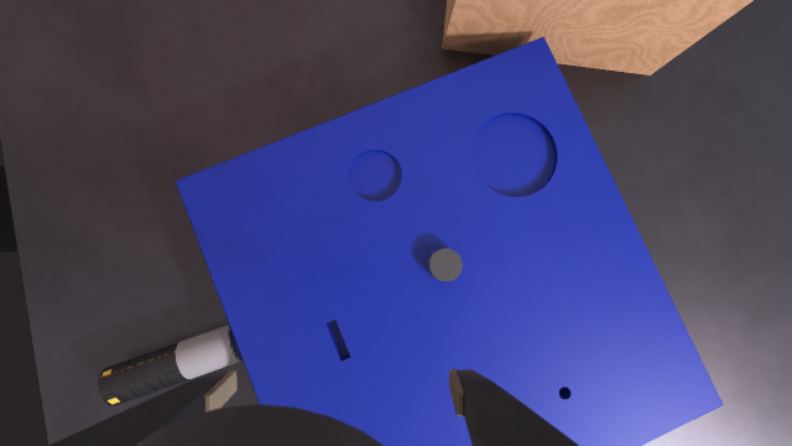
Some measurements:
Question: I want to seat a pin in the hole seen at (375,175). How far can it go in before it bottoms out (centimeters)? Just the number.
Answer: 0.4

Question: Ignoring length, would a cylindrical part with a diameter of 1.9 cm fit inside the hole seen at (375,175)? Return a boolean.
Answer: true

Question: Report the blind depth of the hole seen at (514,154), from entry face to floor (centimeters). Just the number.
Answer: 0.4

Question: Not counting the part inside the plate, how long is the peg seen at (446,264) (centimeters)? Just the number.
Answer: 0.8

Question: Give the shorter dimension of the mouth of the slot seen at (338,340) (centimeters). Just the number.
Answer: 0.5

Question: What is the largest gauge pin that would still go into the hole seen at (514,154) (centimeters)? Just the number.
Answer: 4.7

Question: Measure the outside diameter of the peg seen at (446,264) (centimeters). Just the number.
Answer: 1.7

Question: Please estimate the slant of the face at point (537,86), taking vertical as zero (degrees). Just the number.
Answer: 90

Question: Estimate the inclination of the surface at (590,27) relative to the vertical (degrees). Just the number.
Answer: 0

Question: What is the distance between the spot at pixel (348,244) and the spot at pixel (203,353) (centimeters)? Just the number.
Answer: 9.6

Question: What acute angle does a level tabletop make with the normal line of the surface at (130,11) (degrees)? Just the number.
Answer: 90

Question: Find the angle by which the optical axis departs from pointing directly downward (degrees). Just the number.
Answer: 7

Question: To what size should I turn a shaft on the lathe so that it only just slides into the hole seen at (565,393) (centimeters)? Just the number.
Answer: 0.6

